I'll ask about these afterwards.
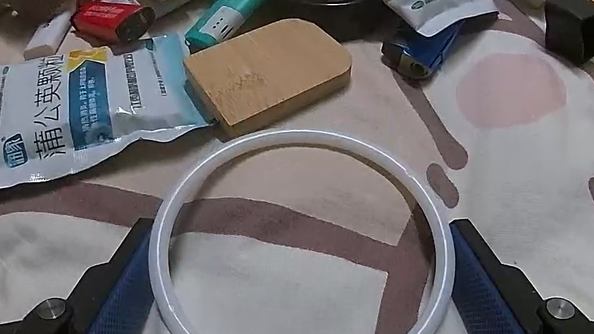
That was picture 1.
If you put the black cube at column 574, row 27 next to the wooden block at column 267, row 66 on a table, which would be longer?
wooden block
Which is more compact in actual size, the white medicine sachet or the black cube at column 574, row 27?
black cube
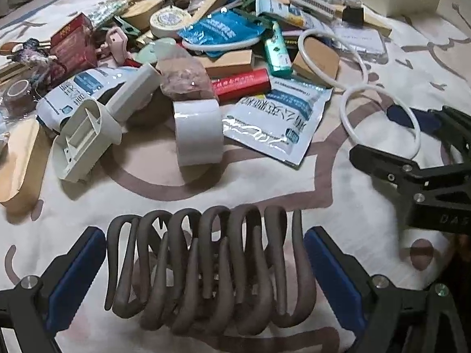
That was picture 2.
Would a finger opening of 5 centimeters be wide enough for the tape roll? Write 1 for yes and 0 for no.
1
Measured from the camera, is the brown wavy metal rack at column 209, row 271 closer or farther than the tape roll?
closer
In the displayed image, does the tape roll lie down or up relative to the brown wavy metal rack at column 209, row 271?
up
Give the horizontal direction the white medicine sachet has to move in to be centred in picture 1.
right
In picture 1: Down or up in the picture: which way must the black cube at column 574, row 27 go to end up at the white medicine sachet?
down
